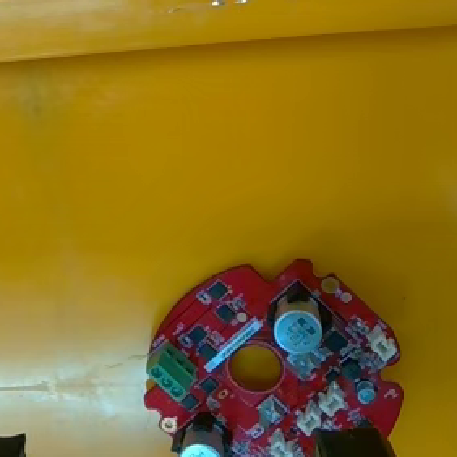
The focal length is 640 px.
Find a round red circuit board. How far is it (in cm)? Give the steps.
Pixel: (271, 396)
Opposite edges: (170, 437), (373, 312)
Size in pixels = √((373 - 170)² + (437 - 312)²) = 238 px
Actual size ≈ 9.2 cm
Distance from the camera = focal length × actual size / size in pixels = 640 × 9.2 / 238 = 24.7 cm
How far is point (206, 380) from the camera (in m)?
0.236
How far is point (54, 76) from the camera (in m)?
0.210
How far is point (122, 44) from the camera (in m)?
0.142
